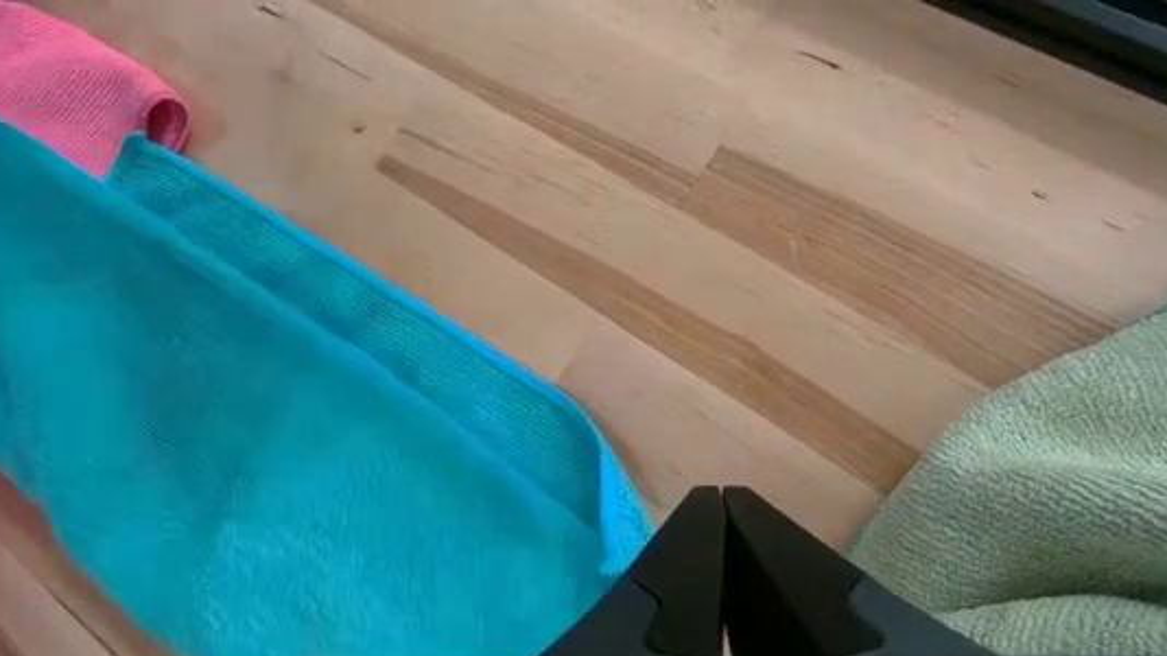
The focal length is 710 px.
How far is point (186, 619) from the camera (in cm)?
27.5
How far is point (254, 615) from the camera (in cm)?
26.9
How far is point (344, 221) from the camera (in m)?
0.277
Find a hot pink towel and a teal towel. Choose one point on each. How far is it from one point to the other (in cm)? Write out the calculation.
Hot pink towel: at (62, 86), depth: about 28.7 cm
Teal towel: at (333, 493), depth: about 26.5 cm
Gap in the image plane: about 20.4 cm
Depth gap = 28.7 - 26.5 = 2.2 cm
Total distance = sqrt(gap in the image plane^2 + depth gap^2) = sqrt(20.4^2 + 2.2^2) = 20.5 cm
